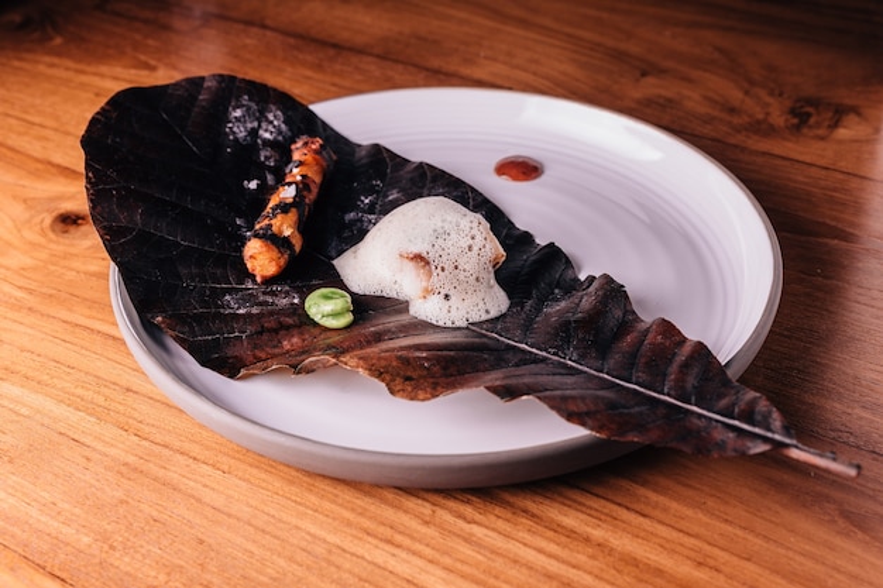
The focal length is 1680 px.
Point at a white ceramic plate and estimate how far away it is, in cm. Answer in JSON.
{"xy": [573, 207], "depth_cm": 70.4}
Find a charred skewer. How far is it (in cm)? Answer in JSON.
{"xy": [288, 210], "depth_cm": 66.4}
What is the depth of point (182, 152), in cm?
70.3
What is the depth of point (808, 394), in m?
0.62
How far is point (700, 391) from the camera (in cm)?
54.8
